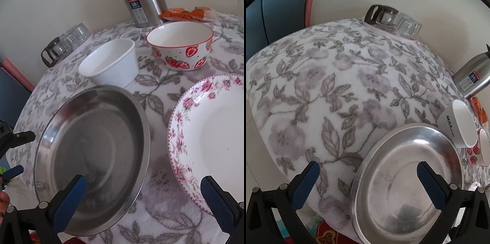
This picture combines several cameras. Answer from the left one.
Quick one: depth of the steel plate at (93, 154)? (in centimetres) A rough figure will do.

21 centimetres

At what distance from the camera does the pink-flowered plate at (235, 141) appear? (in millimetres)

117 millimetres

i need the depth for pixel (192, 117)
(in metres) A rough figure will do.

0.15 metres

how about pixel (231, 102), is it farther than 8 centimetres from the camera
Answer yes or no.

yes

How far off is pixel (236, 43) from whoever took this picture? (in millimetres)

186 millimetres

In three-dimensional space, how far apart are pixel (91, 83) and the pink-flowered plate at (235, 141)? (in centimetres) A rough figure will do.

30 centimetres

